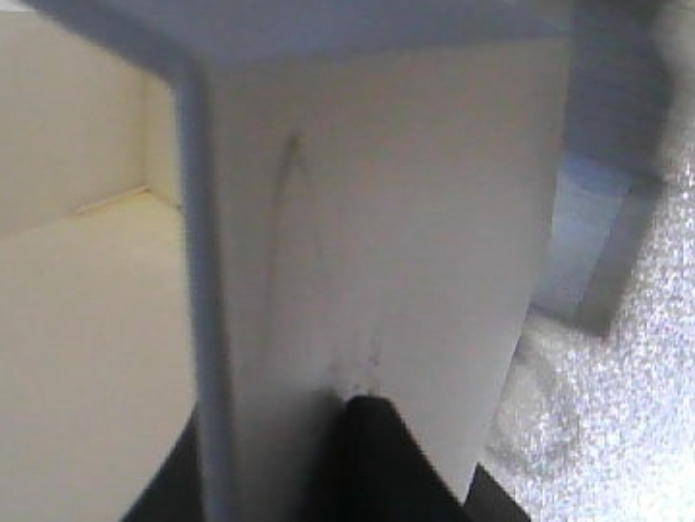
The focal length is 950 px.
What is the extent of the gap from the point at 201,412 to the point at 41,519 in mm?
236

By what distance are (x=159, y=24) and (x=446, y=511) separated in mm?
51

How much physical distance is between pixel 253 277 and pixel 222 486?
0.069 feet

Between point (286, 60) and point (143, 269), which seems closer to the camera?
point (286, 60)

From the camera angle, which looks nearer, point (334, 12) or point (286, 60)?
point (286, 60)

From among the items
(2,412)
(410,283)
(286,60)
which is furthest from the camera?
(2,412)

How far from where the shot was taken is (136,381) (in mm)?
383

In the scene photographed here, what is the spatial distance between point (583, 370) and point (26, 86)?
0.47 metres

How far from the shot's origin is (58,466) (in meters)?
0.32

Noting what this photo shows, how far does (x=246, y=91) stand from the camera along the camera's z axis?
7.6 centimetres

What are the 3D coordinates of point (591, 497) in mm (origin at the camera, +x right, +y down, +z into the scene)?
(183, 177, 741)

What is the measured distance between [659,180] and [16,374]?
0.50 m

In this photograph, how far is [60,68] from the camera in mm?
473

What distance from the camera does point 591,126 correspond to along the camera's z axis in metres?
0.72

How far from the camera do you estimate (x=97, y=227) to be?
0.51m

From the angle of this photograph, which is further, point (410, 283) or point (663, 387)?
point (663, 387)

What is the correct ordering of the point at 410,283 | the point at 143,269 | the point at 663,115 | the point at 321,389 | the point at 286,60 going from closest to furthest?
1. the point at 286,60
2. the point at 321,389
3. the point at 410,283
4. the point at 143,269
5. the point at 663,115

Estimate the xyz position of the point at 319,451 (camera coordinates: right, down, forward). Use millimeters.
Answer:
(-3, 21, 107)

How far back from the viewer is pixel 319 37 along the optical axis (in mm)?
95

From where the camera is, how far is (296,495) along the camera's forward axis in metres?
0.10

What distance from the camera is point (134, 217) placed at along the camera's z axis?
532mm

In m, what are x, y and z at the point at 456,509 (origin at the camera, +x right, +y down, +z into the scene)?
(0.010, 0.023, 0.091)
